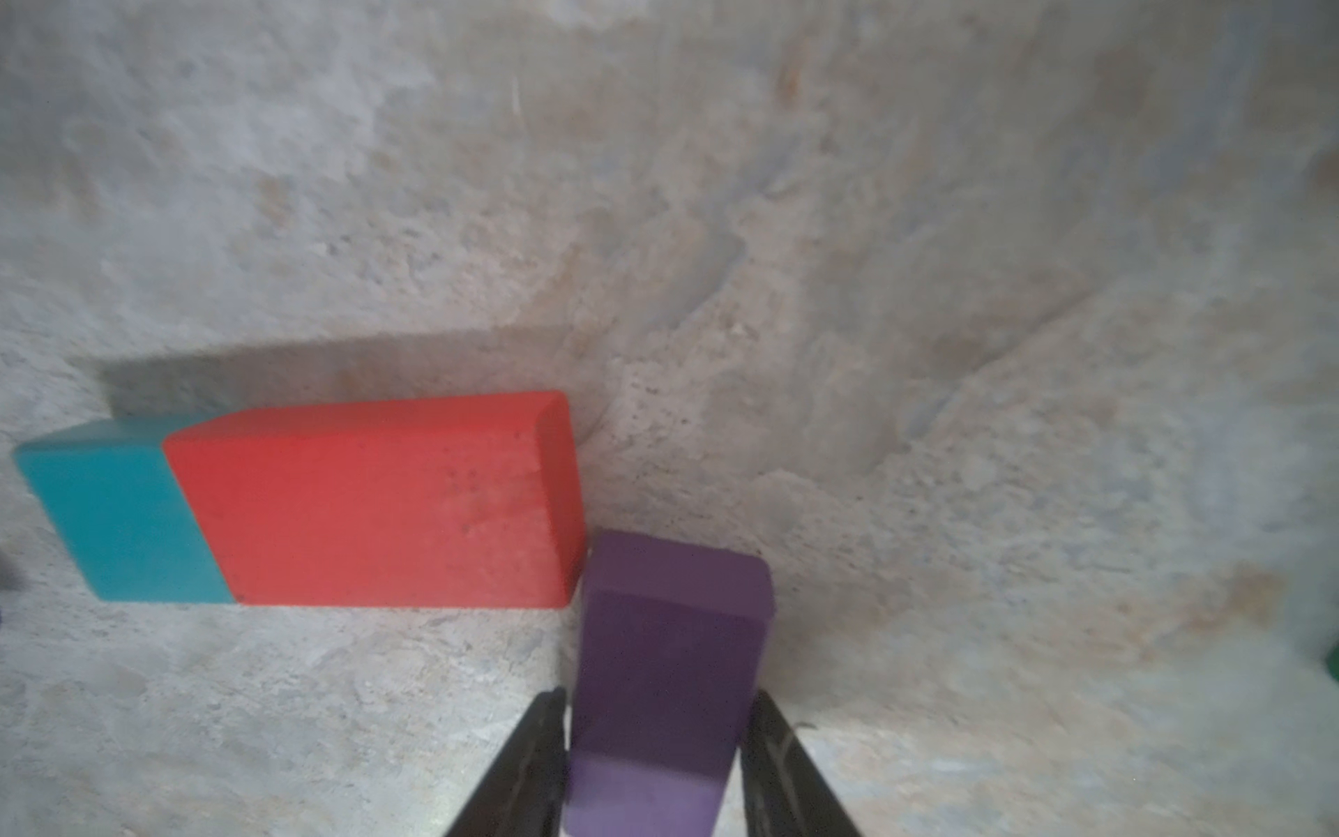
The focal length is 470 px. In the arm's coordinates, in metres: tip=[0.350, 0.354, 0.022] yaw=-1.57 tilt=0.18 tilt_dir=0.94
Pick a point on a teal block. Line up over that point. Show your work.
Teal block: at (95, 469)
Where the gripper would land: (654, 707)
Gap right in the image ≈ -0.090 m
Gap up in the image ≈ 0.050 m
Image right, in the arm's axes = (cos(yaw), sin(yaw)) = (cos(-1.57), sin(-1.57)) = (0.001, -1.000)
Image up, in the arm's axes = (-sin(yaw), cos(yaw)) = (1.000, 0.001)
Move = gap right * image right + gap up * image up = -0.090 * (0.001, -1.000) + 0.050 * (1.000, 0.001) = (0.050, 0.090) m
Target = tip + move = (0.350, 0.354) + (0.050, 0.090) = (0.400, 0.444) m
Distance to move = sqrt(0.050^2 + 0.090^2) = 0.103 m
Lined up already (within 0.02 m)? 0.103 >= 0.02, so no
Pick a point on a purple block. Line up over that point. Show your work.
Purple block: at (662, 635)
Where the gripper would land: (654, 707)
Gap right in the image ≈ 0.003 m
Gap up in the image ≈ 0.027 m
Image right, in the arm's axes = (cos(yaw), sin(yaw)) = (cos(-1.57), sin(-1.57)) = (0.001, -1.000)
Image up, in the arm's axes = (-sin(yaw), cos(yaw)) = (1.000, 0.001)
Move = gap right * image right + gap up * image up = 0.003 * (0.001, -1.000) + 0.027 * (1.000, 0.001) = (0.027, -0.003) m
Target = tip + move = (0.350, 0.354) + (0.027, -0.003) = (0.377, 0.351) m
Distance to move = sqrt(0.027^2 + (-0.003)^2) = 0.027 m
Lined up already (within 0.02 m)? 0.027 >= 0.02, so no
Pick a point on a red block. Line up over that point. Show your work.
Red block: at (379, 503)
Where the gripper would land: (654, 707)
Gap right in the image ≈ -0.040 m
Gap up in the image ≈ 0.047 m
Image right, in the arm's axes = (cos(yaw), sin(yaw)) = (cos(-1.57), sin(-1.57)) = (0.001, -1.000)
Image up, in the arm's axes = (-sin(yaw), cos(yaw)) = (1.000, 0.001)
Move = gap right * image right + gap up * image up = -0.040 * (0.001, -1.000) + 0.047 * (1.000, 0.001) = (0.047, 0.040) m
Target = tip + move = (0.350, 0.354) + (0.047, 0.040) = (0.397, 0.394) m
Distance to move = sqrt(0.047^2 + 0.040^2) = 0.062 m
Lined up already (within 0.02 m)? 0.062 >= 0.02, so no
